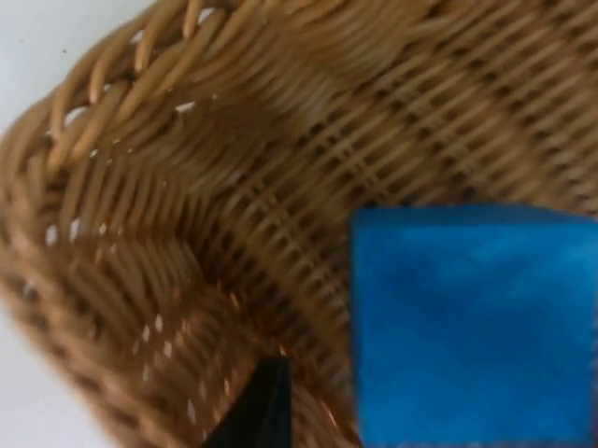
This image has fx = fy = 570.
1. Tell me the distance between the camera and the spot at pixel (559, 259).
~4.6 inches.
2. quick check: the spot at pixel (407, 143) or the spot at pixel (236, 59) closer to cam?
The spot at pixel (236, 59).
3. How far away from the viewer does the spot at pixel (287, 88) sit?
~5.8 inches.
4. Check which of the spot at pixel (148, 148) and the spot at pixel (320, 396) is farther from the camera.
The spot at pixel (320, 396).
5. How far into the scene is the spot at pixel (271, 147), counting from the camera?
~6.5 inches.
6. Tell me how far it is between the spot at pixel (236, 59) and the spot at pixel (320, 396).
~4.1 inches.
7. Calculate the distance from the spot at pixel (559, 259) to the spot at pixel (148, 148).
~3.7 inches.
